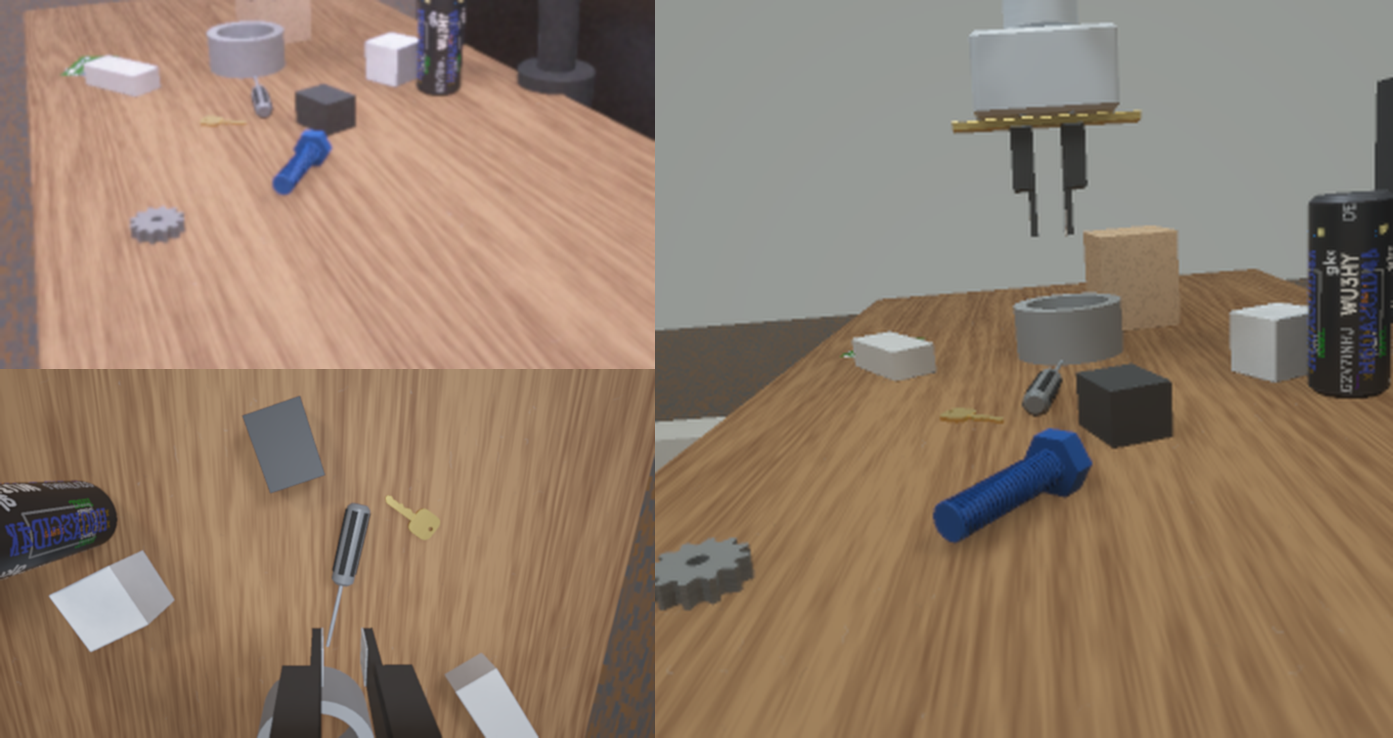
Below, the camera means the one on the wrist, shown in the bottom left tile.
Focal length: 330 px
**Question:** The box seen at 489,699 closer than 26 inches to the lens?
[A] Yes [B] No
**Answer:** [A]

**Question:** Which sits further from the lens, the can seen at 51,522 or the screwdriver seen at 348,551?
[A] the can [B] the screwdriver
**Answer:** [B]

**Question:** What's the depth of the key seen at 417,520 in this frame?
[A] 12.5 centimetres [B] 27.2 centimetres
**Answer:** [B]

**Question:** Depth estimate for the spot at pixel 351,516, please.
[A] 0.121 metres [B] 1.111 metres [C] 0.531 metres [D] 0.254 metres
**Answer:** [D]

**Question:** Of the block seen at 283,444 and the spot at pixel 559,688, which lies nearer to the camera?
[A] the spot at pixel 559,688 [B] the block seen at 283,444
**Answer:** [B]

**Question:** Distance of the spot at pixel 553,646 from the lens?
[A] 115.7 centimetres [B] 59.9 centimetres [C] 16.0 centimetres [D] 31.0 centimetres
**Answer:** [D]

